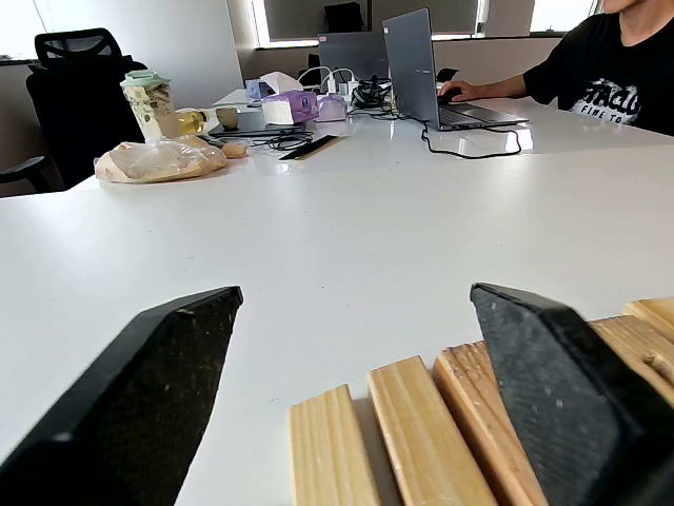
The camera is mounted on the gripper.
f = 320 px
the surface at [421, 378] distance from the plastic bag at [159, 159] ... 59.6 centimetres.
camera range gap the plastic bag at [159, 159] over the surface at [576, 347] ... 50.4 centimetres.
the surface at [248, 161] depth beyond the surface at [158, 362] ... 59.8 centimetres.
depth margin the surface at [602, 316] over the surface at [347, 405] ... 6.3 centimetres.
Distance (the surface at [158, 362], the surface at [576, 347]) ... 7.8 centimetres.
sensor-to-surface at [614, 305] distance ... 23.7 centimetres.
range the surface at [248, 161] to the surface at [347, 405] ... 61.3 centimetres.
